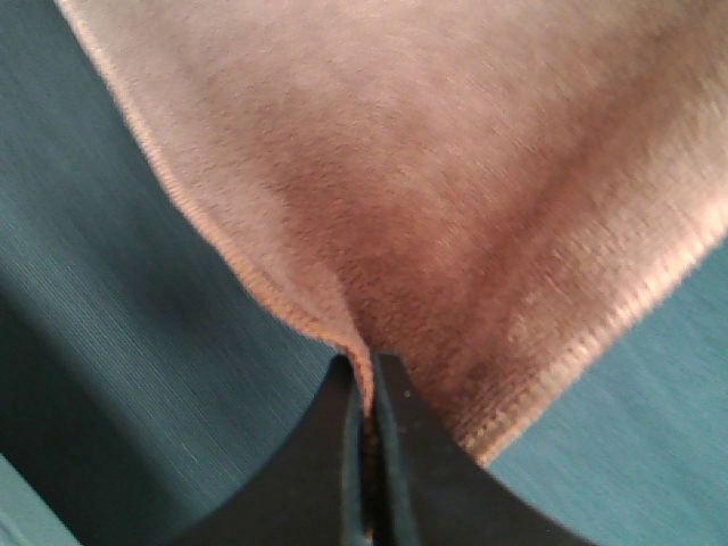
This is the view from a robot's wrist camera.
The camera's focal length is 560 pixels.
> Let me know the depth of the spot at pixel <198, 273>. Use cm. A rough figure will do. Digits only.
23
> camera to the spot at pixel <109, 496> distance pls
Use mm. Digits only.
228
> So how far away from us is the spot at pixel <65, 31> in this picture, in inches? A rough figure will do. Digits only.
9
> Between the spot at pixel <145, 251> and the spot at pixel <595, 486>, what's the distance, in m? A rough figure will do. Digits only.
0.22
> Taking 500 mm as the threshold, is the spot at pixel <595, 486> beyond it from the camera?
No.
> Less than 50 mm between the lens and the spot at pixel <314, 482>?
No.
